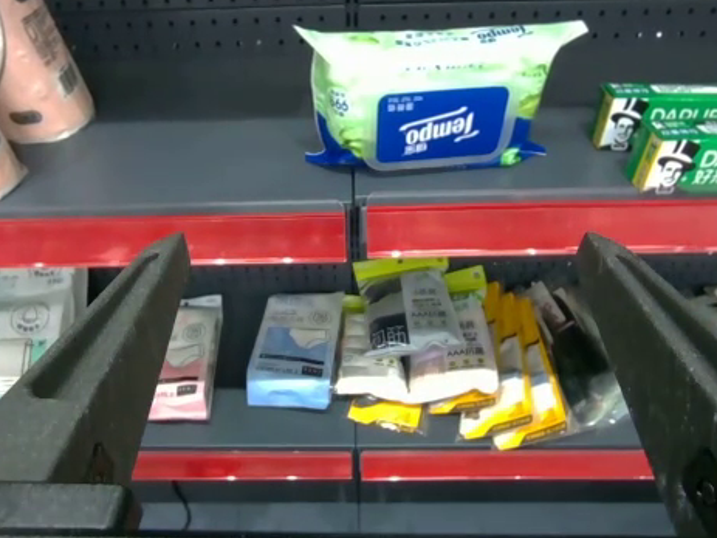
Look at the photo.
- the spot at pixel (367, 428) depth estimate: 70.9 cm.
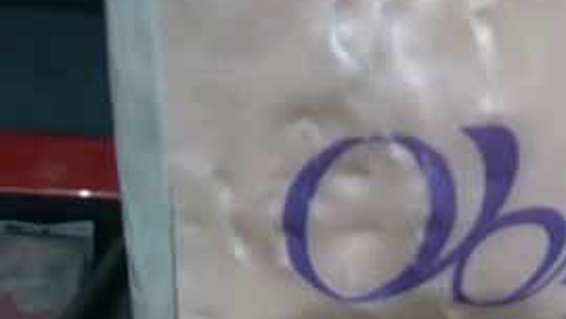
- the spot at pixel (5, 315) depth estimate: 79.0 cm.
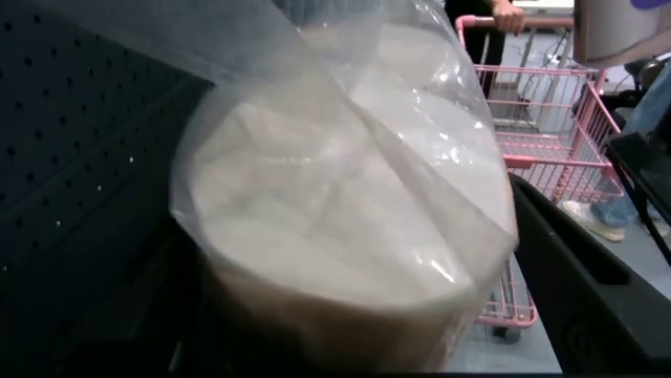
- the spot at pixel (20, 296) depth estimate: 26.4 cm.
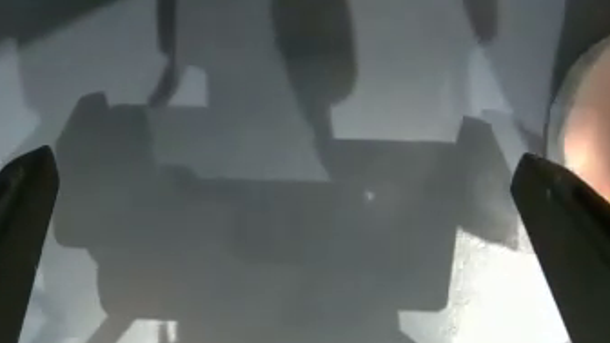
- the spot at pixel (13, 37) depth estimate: 16.1 cm.
